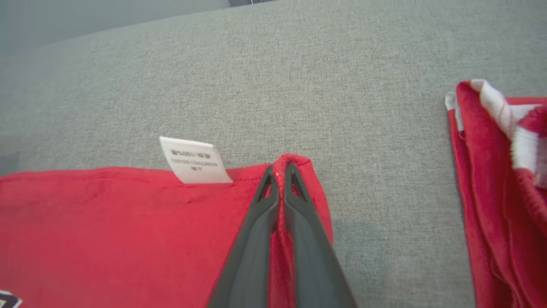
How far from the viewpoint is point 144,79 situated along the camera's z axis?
19.5 centimetres

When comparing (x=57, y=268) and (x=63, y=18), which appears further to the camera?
(x=63, y=18)

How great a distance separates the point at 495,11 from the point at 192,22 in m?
0.289

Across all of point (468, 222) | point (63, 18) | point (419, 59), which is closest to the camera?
point (468, 222)

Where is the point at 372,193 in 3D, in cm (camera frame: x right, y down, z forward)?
(6.0, 2.6, 12.6)

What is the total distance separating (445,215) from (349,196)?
5.4 centimetres

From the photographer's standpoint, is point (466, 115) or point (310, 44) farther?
point (310, 44)

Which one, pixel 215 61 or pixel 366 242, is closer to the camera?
pixel 366 242

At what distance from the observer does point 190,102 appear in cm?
17.3

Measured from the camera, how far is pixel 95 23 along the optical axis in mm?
487

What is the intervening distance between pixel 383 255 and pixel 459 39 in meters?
0.178

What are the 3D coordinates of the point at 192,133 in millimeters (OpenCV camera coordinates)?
(-61, -13, 160)

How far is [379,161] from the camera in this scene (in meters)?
0.133

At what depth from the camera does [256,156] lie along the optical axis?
0.145 meters

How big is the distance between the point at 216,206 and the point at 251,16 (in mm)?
190

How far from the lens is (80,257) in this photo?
0.129 metres

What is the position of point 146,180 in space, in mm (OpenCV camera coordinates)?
(-89, 21, 146)

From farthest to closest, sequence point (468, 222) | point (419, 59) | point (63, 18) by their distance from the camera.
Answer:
point (63, 18)
point (419, 59)
point (468, 222)

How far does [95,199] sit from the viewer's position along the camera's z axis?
5.84 inches

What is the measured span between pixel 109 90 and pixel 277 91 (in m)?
0.164

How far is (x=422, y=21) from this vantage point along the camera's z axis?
176 mm

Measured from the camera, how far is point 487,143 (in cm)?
11.7

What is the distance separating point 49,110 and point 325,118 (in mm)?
270
